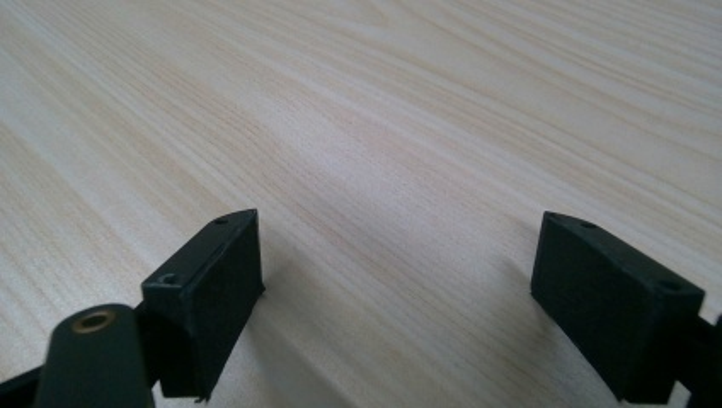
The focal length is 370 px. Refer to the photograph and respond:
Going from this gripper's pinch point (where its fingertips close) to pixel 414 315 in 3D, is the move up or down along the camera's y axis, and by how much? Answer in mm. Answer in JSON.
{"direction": "down", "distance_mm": 23}

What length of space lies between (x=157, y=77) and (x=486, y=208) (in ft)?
0.436

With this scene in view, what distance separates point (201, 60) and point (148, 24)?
0.037m

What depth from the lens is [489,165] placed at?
0.406 ft

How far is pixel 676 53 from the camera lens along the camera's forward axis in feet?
0.498

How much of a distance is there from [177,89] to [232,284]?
0.101 meters

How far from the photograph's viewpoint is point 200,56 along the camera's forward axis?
15.1cm

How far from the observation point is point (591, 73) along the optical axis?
0.146 metres

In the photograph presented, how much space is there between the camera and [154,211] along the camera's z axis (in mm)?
114

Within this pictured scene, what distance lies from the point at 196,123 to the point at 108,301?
0.065 metres

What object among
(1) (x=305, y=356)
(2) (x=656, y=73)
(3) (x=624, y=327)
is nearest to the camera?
(3) (x=624, y=327)

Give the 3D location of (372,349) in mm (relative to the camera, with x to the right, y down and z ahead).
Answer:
(3, 37, 95)

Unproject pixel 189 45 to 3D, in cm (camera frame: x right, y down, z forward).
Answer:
(-7.2, -6.7, 15.4)

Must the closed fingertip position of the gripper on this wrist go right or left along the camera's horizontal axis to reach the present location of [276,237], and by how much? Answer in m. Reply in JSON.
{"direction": "left", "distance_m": 0.034}

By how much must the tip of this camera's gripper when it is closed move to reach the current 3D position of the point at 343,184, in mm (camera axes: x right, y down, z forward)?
(-14, -13, 7)

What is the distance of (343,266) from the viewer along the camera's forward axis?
106mm

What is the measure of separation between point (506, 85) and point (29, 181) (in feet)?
0.559

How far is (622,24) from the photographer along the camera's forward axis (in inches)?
6.36

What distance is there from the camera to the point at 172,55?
0.496 ft

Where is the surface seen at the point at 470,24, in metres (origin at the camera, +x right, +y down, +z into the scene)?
(0.048, -0.079, 0.162)

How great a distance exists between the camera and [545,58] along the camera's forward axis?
0.150m

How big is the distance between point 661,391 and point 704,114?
12.4cm

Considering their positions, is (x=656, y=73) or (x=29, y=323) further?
(x=656, y=73)

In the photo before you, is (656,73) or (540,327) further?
(656,73)

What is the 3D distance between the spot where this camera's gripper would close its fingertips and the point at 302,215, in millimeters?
27

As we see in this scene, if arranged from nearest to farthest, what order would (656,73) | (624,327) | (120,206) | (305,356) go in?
(624,327)
(305,356)
(120,206)
(656,73)

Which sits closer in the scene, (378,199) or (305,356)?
(305,356)
